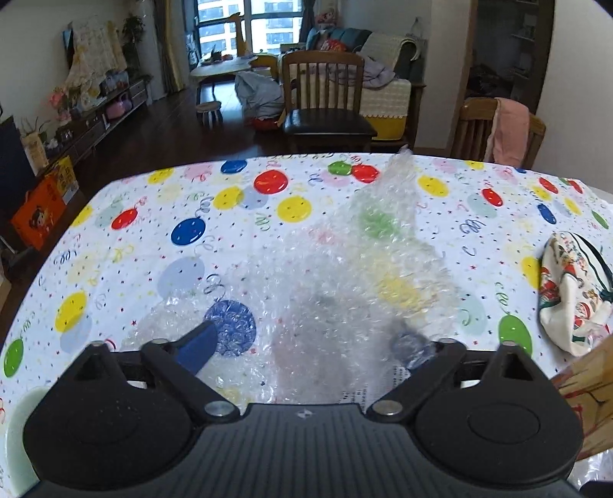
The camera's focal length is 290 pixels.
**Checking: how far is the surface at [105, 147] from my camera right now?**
7.6 feet

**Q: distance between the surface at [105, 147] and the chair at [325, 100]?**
7.7 feet

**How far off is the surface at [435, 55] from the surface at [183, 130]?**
7.3 feet

